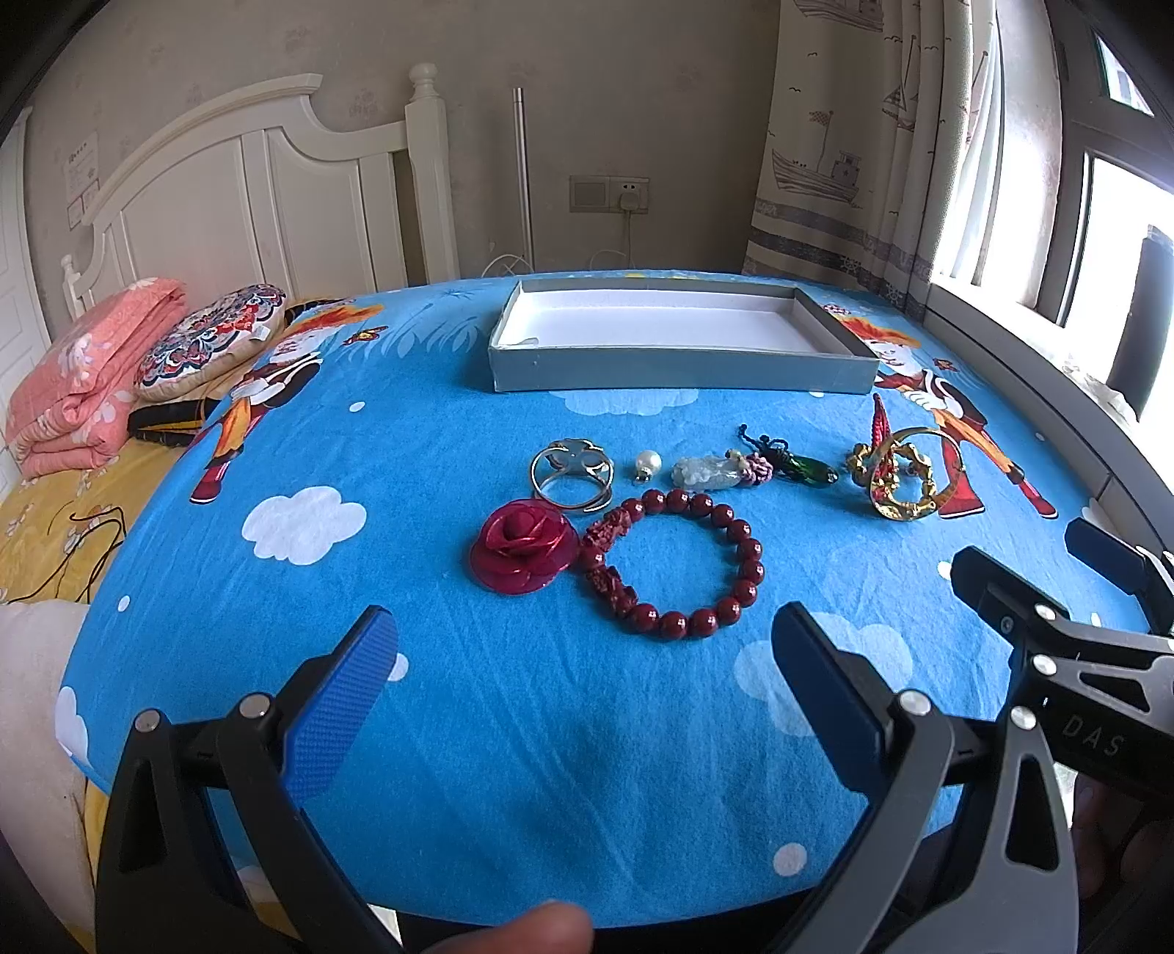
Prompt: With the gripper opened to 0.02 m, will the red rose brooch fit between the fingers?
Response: No.

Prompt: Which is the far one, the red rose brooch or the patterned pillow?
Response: Farther: the patterned pillow

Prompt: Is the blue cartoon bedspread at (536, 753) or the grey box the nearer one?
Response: The blue cartoon bedspread is nearer.

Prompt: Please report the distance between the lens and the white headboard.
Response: 0.733 m.

